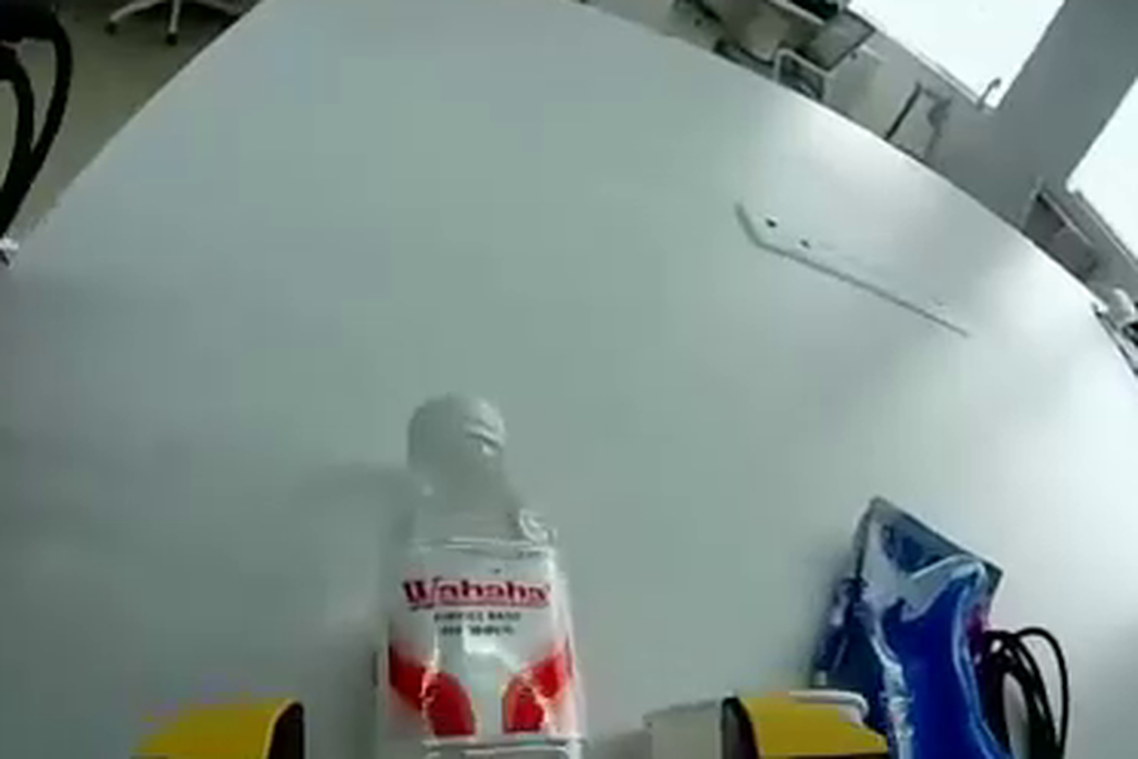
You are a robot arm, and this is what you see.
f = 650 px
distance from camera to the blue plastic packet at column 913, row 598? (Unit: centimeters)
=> Estimated at 22.4 centimeters.
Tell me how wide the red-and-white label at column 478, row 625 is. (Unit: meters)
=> That'd be about 0.044 meters.
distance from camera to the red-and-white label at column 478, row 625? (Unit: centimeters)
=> It's roughly 14.7 centimeters from the lens.
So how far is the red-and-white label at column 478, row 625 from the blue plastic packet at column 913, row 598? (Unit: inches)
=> They're about 7.6 inches apart.
